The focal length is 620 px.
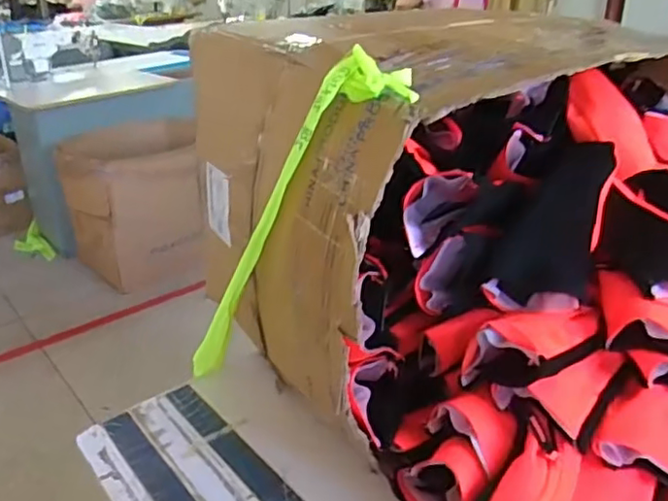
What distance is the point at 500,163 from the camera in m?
0.813

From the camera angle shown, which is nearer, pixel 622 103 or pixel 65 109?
pixel 622 103

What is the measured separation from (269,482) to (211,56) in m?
0.534

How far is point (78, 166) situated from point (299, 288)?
196.7 centimetres

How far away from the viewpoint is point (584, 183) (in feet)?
2.337

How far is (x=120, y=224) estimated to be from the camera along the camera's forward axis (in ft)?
7.820

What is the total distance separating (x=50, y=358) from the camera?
2.133m

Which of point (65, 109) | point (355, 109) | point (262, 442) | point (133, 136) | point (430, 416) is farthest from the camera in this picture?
point (65, 109)

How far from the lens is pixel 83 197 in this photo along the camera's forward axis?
7.914ft

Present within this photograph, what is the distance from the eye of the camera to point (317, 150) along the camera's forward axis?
1.993 feet

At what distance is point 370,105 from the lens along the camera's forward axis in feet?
1.845

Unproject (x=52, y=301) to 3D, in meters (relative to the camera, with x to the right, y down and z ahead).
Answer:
(-1.147, 0.208, 2.441)

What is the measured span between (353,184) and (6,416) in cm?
178.6

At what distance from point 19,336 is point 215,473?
1854mm

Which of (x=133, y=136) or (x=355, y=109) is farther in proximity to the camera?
(x=133, y=136)

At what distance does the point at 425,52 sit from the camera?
2.112 feet

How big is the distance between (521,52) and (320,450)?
1.628ft

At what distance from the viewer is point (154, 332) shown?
218.0 cm

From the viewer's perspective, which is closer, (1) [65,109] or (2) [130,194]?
(2) [130,194]

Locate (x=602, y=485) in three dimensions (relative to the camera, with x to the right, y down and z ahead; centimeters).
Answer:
(25.2, 22.2, 61.7)

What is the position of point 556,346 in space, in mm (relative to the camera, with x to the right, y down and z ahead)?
(204, 88, 600)

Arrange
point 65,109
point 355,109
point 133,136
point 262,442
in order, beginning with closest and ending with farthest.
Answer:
point 355,109 < point 262,442 < point 133,136 < point 65,109

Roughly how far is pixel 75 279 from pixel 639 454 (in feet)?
7.939
